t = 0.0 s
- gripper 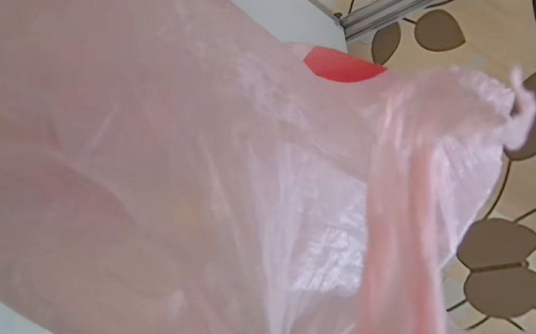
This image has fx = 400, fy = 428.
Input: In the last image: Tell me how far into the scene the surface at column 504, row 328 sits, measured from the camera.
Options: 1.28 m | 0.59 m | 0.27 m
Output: 0.59 m
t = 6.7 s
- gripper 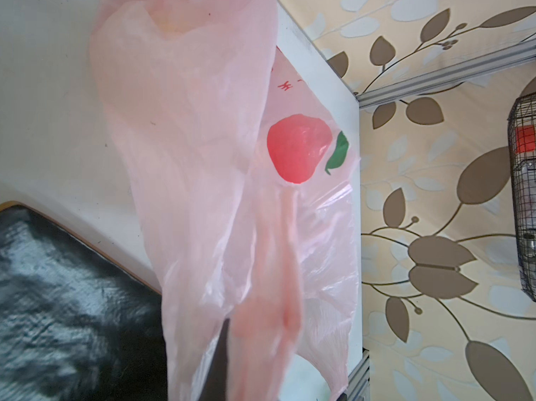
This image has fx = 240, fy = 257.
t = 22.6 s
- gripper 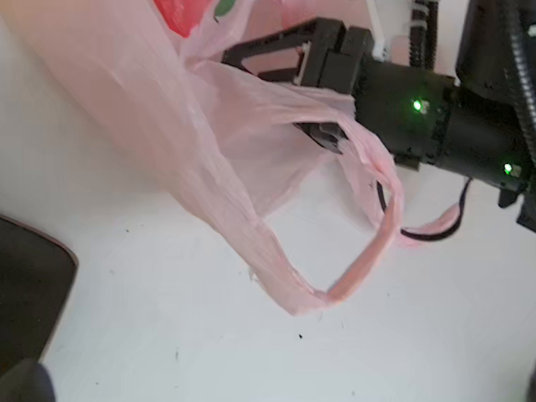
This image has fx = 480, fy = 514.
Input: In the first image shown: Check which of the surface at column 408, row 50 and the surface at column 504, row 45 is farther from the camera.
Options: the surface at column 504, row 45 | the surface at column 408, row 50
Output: the surface at column 408, row 50
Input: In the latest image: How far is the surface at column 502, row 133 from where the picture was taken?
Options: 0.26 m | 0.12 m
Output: 0.26 m
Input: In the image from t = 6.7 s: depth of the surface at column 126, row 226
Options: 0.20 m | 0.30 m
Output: 0.20 m
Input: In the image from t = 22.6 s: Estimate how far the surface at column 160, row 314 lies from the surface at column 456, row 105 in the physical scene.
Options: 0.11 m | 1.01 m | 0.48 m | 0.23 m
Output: 0.23 m
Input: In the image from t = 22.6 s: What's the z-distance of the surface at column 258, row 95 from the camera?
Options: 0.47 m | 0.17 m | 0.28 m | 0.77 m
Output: 0.28 m
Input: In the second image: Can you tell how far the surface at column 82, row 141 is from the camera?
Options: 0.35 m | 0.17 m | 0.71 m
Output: 0.17 m
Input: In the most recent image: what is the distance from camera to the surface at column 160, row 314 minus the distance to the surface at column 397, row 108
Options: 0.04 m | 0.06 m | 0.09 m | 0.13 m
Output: 0.06 m
